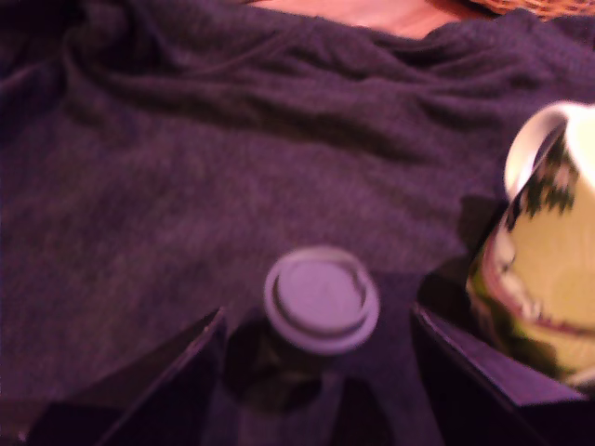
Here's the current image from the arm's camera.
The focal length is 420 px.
Prompt: In this picture, how far from the camera is the mug at <548, 278> (meters)? No need to be exact. Reply in plain English.
Response: In camera coordinates, the mug at <548, 278> has a depth of 0.14 m.

Prompt: I want to know how far the mug at <548, 278> is from the point at <354, 68>. Answer in meters. No need to be exact. Reply in plain English.
Response: The direct distance between the mug at <548, 278> and the point at <354, 68> works out to 0.18 m.

Prompt: The point at <354, 68> and the point at <369, 365>: which is further from the camera? Reply in plain English.
Response: In this photo, of the point at <354, 68> and the point at <369, 365>, the more distant one is the point at <354, 68>.

Prompt: Estimate depth: the point at <297, 76>. Answer in meters. No need to be exact. Reply in plain English.
Response: The point at <297, 76> sits 0.26 m from the camera.

Prompt: Who's farther from the camera here, the point at <71, 356> or the point at <179, 377>? Reply in plain English.
Response: From the camera's viewpoint, the farther of the point at <71, 356> and the point at <179, 377> is the point at <71, 356>.

